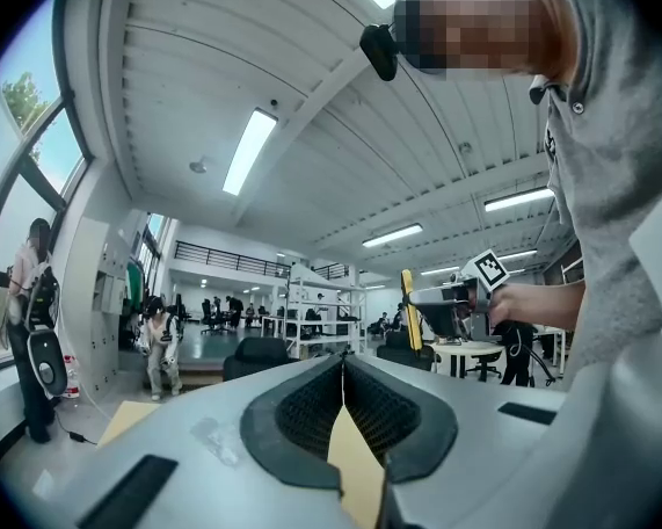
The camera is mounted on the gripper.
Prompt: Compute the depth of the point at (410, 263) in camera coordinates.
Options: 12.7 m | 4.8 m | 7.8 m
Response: 4.8 m

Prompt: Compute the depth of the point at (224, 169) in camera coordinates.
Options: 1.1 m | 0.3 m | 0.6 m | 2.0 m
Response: 2.0 m

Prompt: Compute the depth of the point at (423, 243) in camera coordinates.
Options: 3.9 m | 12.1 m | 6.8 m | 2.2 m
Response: 3.9 m

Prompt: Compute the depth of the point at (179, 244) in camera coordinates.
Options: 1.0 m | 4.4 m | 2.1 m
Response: 4.4 m

